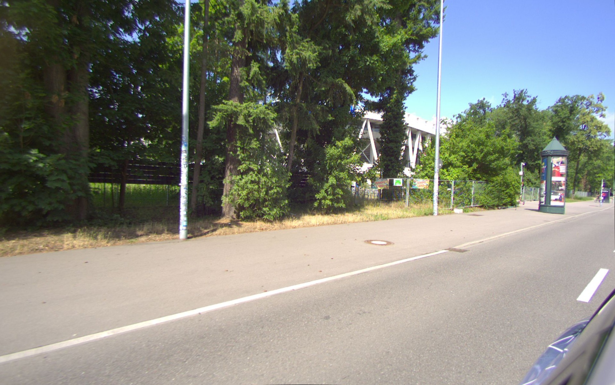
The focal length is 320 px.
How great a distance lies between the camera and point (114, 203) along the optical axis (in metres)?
12.0

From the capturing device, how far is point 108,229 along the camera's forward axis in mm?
8919

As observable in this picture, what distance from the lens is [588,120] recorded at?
199 feet

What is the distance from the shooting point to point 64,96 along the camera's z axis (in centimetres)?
791

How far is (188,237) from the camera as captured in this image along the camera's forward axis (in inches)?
350

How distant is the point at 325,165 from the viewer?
15320 millimetres

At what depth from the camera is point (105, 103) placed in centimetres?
1031

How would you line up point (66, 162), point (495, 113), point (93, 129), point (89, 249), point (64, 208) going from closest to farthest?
point (89, 249), point (66, 162), point (64, 208), point (93, 129), point (495, 113)

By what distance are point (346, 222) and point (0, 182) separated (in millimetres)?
10834

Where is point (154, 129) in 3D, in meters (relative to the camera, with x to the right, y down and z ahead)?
(-6.80, -2.60, 14.54)

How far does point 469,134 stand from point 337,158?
17.9 meters

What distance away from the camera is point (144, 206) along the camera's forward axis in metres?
14.3

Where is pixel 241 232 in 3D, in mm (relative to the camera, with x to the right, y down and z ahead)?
(-1929, 1323, 9992)

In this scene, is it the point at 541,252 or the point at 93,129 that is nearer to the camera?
the point at 541,252

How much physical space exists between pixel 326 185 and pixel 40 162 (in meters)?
10.1

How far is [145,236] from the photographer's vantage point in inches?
338

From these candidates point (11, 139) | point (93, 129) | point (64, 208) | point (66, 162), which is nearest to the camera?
point (11, 139)

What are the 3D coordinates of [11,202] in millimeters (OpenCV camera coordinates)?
(-6955, 319, 7568)

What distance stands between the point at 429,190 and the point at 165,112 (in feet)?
59.1

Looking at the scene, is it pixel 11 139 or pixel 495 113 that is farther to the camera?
pixel 495 113

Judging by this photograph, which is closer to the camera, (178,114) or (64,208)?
(64,208)

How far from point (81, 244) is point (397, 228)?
390 inches

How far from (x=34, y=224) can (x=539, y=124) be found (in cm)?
6796
